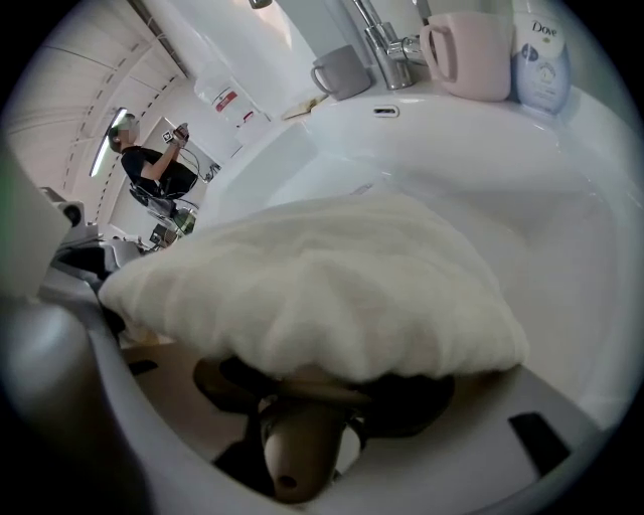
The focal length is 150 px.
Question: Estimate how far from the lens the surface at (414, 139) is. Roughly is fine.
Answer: 17 centimeters

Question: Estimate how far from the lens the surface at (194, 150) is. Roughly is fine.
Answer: 271 centimeters

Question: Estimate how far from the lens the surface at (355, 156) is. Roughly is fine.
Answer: 30 centimeters

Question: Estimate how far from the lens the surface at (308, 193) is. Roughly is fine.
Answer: 35 centimeters

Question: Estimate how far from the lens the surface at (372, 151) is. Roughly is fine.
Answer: 26 centimeters

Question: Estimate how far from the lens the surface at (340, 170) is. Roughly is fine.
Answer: 33 centimeters

